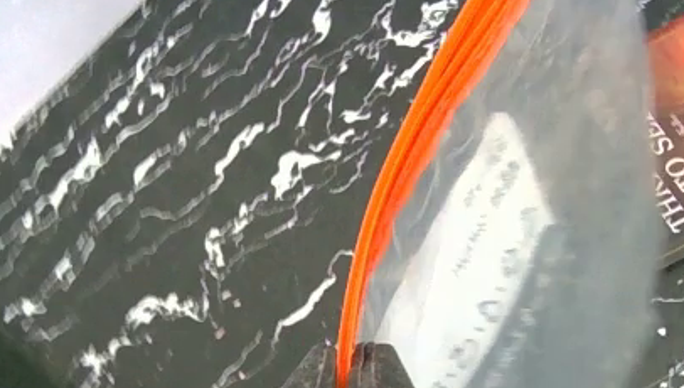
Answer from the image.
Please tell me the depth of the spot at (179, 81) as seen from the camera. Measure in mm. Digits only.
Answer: 639
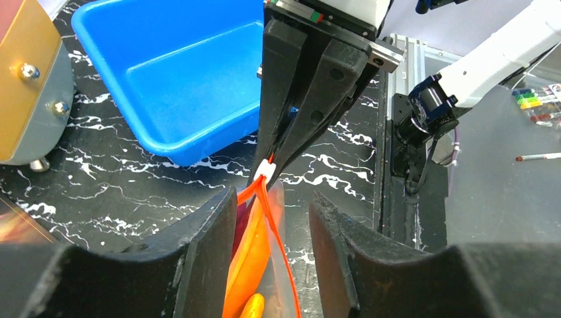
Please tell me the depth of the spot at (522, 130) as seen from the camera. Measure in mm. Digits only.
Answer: 635
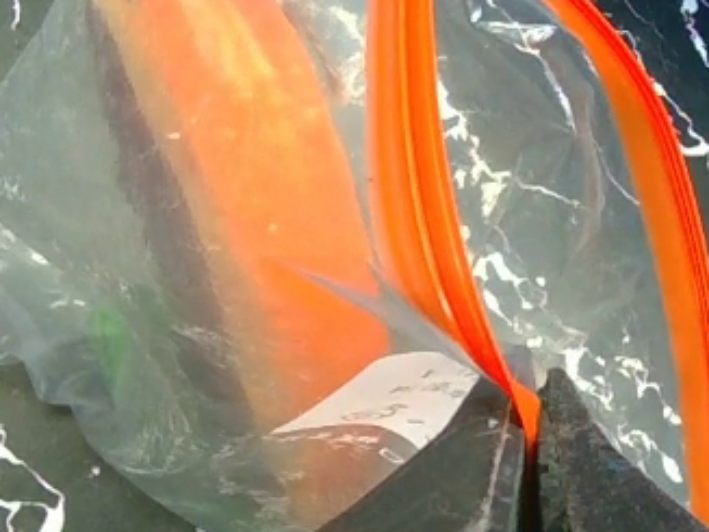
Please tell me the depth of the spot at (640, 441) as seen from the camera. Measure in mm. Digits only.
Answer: 433
